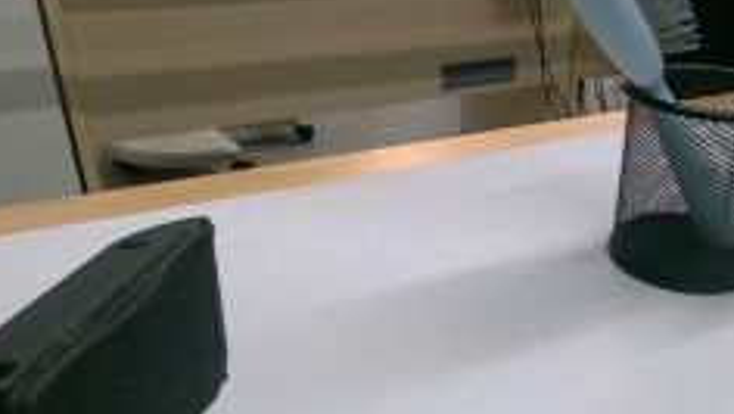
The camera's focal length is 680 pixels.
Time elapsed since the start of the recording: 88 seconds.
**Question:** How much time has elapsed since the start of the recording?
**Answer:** The time elapsed since the start of the recording is 88 seconds.

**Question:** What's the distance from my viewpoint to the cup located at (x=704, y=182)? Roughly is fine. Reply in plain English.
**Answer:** Seen from the camera, the cup located at (x=704, y=182) lies at a depth of 30 cm.

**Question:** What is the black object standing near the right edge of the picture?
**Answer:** It is a round mesh holder that is open at the top.

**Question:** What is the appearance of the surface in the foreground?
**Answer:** It is a flat white tabletop with a light wood-coloured edge.

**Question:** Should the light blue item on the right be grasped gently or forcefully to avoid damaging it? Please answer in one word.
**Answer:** Gently

